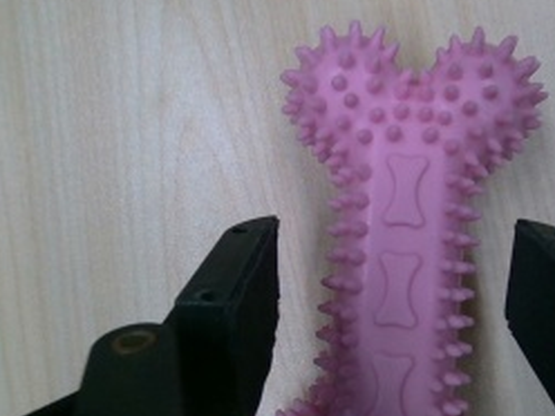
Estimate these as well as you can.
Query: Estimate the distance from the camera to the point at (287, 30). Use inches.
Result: 5.4
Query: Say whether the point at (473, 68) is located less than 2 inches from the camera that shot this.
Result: No.
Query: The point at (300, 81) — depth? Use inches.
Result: 4.4
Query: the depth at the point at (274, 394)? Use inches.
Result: 5.0
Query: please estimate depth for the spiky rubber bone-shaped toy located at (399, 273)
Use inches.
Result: 3.9
